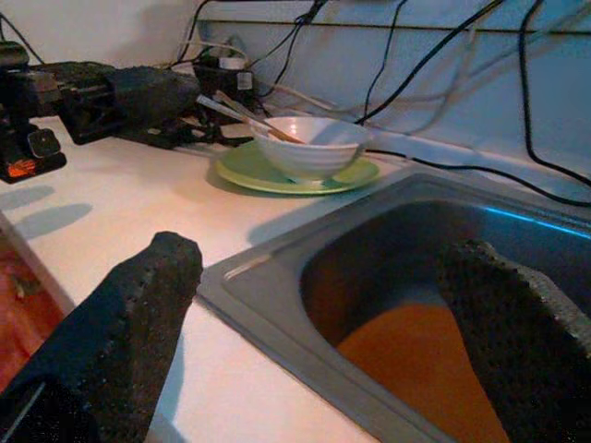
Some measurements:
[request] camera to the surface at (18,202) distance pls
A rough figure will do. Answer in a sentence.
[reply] Along the camera's viewing axis, the surface at (18,202) is 42 centimeters out.
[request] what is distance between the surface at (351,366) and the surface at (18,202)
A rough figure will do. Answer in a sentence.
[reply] The estimated distance from the surface at (18,202) to the surface at (351,366) is 42 centimeters.
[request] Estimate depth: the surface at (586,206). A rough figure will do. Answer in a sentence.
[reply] The surface at (586,206) appears at a camera distance of 46 centimeters.
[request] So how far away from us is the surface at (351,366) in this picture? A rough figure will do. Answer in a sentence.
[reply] From the lens, the surface at (351,366) is about 23 centimeters away.
